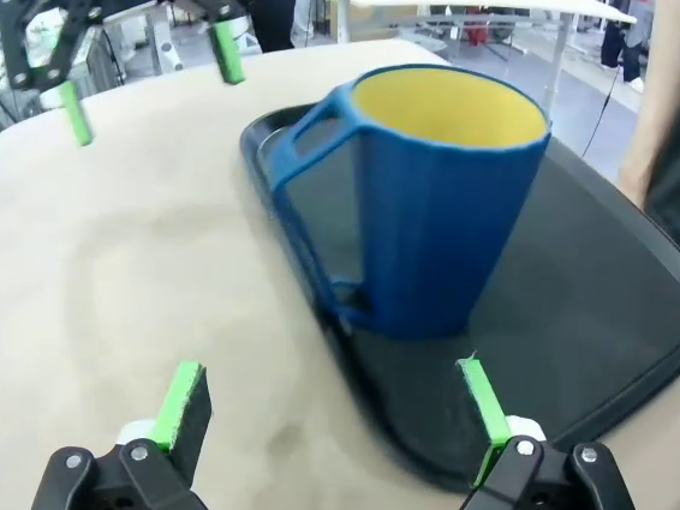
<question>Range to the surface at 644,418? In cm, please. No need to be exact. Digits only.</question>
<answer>18</answer>
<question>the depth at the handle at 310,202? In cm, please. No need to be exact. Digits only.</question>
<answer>30</answer>
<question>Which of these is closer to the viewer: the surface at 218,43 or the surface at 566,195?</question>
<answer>surface at 218,43</answer>
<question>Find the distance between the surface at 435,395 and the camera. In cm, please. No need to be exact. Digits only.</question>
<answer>20</answer>
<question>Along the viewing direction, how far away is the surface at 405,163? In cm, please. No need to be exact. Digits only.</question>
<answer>14</answer>
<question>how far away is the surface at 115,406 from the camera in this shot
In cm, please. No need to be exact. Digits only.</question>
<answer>19</answer>
